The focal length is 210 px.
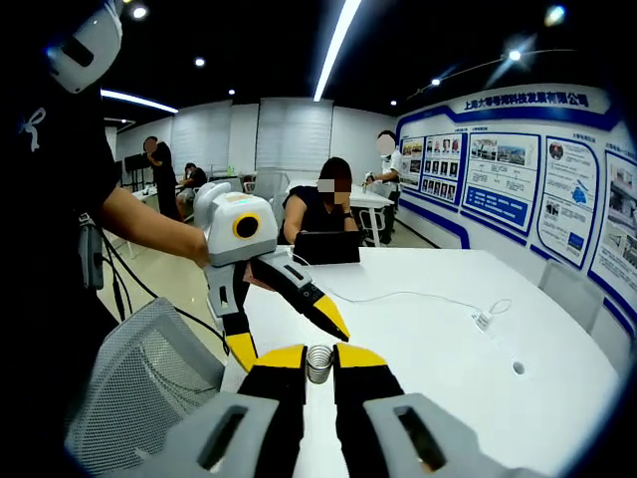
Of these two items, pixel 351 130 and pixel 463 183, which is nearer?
pixel 463 183

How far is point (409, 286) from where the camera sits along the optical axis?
58.7 centimetres

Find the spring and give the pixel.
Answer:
[319,364]

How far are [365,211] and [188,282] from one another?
2.112 meters

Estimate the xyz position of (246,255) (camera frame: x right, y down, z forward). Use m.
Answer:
(-0.079, 0.009, 0.210)

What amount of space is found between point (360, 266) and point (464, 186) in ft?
8.563

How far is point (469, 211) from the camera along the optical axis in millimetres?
2279

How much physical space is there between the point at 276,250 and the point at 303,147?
14.985 feet

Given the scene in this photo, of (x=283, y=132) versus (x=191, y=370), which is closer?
(x=191, y=370)

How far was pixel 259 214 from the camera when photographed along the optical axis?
19.1 centimetres

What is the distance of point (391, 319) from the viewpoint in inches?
17.68

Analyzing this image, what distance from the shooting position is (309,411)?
0.775 ft

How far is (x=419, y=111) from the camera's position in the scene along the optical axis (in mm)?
3117

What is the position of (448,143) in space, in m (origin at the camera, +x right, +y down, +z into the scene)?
(1.941, -1.582, 2.522)

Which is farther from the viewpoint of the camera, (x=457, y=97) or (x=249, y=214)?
(x=457, y=97)

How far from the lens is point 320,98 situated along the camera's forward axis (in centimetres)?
384.4

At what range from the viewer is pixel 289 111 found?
3.904 meters

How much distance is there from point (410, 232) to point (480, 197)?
1.929 m
